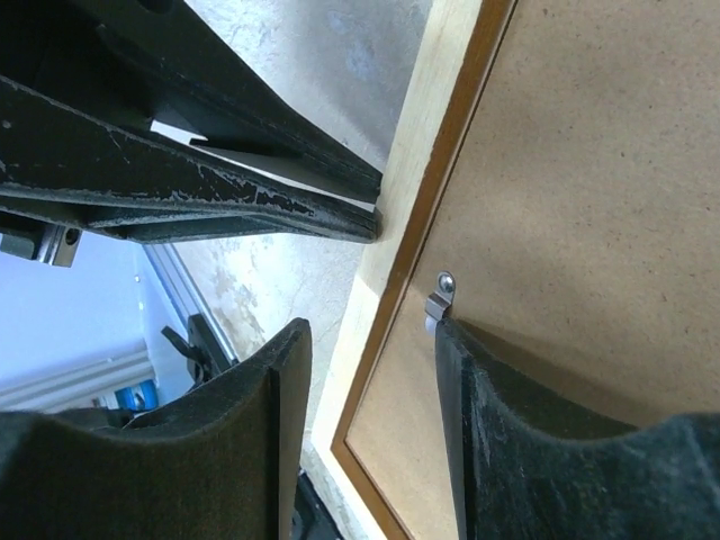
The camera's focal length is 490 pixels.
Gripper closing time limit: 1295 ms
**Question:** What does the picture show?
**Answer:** A close-up of black gripper fingers near a small metal clip on a brown board with a pale wooden frame.

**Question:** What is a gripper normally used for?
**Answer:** It is used to grasp and hold objects.

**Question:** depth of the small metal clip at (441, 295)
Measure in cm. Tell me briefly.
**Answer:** Approximately 15.0 cm.

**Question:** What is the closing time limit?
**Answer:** 1295 ms

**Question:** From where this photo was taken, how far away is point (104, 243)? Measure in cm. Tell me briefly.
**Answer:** It's 56.2 cm away.

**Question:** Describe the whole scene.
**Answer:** A brown board with a light wooden frame fills the right side, with a small metal clip fixed to it near the frame. Two dark gripper fingers reach in from the bottom, and a scuffed black part extends from the upper left. Behind them are a mottled grey surface and some pale bluish and blue items.

